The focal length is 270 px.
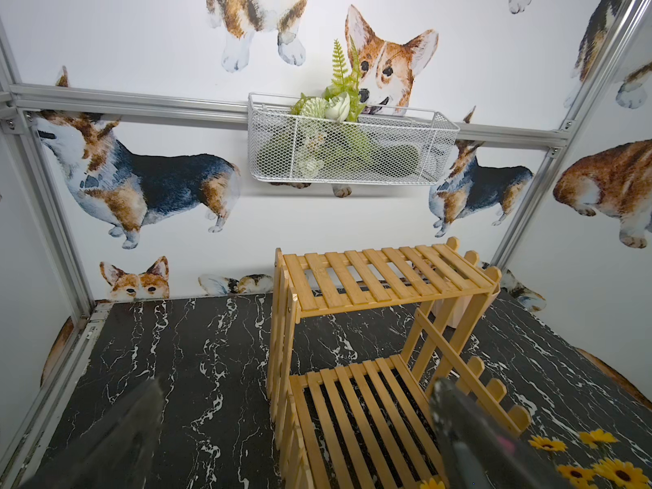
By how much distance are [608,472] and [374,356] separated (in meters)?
0.341

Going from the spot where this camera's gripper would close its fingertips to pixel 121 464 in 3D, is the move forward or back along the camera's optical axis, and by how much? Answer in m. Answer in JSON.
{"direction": "back", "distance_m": 0.030}

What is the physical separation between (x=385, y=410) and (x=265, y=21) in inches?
27.00

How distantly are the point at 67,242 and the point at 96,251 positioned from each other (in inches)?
2.19

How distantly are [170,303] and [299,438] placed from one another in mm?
476

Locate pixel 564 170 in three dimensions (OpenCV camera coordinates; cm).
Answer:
(63.5, -18.7, 80.5)

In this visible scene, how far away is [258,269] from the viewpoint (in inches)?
28.00

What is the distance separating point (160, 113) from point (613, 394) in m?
1.056

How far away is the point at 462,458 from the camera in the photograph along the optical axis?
0.291ft

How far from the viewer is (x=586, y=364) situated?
71.4cm

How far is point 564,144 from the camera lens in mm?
777

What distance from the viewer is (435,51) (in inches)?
23.11

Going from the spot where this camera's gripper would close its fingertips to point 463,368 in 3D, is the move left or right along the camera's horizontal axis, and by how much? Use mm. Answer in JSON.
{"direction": "right", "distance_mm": 217}

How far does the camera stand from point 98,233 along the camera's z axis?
53.7cm

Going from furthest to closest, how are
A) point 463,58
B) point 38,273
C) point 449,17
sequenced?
1. point 463,58
2. point 449,17
3. point 38,273

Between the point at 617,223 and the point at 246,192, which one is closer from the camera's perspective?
the point at 246,192

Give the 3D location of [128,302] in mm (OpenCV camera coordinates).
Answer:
(-470, 129, 605)

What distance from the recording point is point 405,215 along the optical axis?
2.550 ft

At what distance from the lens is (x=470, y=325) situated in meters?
0.440

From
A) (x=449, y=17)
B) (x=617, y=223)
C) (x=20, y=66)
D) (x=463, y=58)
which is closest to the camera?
(x=20, y=66)

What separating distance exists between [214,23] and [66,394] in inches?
25.52

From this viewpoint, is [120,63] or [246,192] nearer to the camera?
[120,63]

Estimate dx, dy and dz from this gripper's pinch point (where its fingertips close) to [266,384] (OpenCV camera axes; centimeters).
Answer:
(-10.0, 18.7, 39.4)

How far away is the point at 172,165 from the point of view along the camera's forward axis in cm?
52.2

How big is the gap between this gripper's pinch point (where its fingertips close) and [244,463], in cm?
42.1

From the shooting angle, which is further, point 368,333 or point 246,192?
point 368,333

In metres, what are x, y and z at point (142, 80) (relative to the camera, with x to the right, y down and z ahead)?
(-0.322, -0.269, 0.440)
